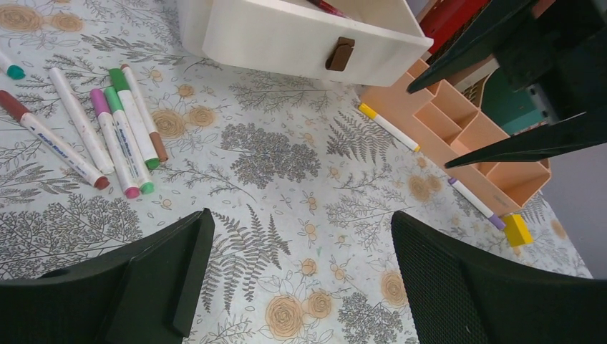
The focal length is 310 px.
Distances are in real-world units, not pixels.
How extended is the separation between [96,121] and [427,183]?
45.2cm

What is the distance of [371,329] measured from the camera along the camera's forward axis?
33.5 cm

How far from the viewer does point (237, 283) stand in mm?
295

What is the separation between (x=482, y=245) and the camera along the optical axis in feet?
1.59

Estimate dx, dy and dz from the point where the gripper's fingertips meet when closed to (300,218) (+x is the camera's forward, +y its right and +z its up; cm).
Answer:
(21.0, -0.3, -3.1)

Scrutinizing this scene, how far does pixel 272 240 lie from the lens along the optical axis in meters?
0.33

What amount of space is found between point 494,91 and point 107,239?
2.039 feet

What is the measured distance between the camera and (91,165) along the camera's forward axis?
276mm

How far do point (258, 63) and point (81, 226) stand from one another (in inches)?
8.80

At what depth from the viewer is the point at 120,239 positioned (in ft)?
0.88

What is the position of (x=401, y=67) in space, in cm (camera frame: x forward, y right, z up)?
(39.8, 12.6, 14.0)

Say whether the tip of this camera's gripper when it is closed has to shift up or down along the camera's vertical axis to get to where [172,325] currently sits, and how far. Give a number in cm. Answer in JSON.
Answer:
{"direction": "down", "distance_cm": 3.2}

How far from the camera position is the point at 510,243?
1.695 feet

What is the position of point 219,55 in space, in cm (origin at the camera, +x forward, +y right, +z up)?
(30.5, -8.5, 11.9)

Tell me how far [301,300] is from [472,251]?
0.25 metres

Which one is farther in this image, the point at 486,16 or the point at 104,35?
the point at 104,35

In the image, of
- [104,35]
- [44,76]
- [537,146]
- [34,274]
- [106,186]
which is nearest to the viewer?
[537,146]

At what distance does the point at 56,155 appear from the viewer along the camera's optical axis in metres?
0.28

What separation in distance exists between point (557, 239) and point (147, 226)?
71.4 centimetres

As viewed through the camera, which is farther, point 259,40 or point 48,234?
point 259,40

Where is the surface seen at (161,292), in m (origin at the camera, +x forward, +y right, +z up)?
(0.096, -0.045, -0.037)

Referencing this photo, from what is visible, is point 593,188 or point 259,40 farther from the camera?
point 593,188

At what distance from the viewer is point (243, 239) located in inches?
12.48

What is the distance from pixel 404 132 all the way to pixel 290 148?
21.9 centimetres

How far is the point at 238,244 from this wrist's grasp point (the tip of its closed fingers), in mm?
183

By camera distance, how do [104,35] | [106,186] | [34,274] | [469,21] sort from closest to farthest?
[34,274] → [106,186] → [104,35] → [469,21]

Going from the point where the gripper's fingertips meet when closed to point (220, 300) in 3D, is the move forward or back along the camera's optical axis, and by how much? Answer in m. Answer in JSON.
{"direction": "forward", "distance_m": 0.132}
